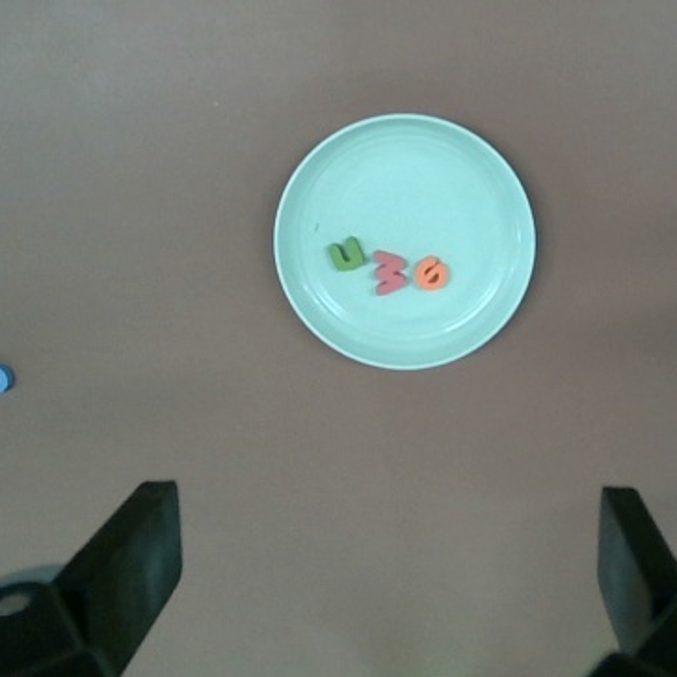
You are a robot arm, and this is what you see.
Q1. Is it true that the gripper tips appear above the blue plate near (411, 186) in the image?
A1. no

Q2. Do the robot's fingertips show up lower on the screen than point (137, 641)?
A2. no

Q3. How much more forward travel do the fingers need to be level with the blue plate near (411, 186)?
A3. 40.4 centimeters

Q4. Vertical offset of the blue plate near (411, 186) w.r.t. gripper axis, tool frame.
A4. 5.5 centimeters up

